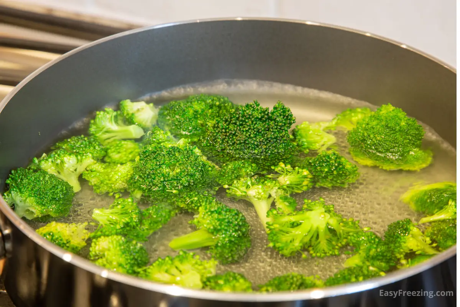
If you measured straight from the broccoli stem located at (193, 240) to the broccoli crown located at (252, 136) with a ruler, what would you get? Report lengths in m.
Around 0.078 metres.
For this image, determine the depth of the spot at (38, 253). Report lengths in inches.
Close to 12.2 inches.
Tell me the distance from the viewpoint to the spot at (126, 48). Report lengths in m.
The camera is 0.456 metres from the spot at (126, 48).
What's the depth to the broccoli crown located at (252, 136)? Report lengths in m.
Maybe 0.402 metres.
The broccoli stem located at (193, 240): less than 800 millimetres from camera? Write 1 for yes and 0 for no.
1
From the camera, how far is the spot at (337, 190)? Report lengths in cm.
Around 40.5 centimetres.
